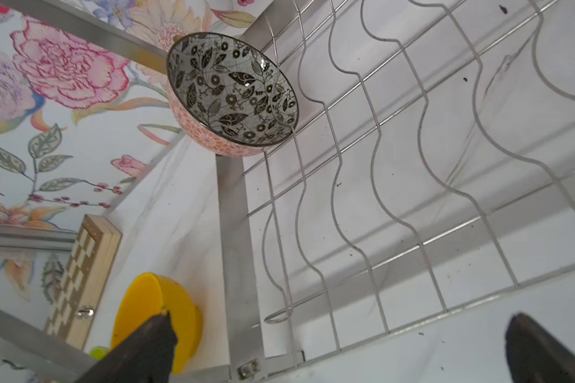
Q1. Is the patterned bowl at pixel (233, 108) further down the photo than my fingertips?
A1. No.

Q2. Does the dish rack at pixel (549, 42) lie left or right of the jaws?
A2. That's right.

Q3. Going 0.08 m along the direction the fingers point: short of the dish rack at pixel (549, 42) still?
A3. yes

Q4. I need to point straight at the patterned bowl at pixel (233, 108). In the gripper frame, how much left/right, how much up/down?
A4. Shift 9.6 cm left and 3.7 cm down.

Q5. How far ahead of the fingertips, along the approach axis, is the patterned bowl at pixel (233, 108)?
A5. 25.3 cm or so.

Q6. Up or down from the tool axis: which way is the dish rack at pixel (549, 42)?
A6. Shift up.

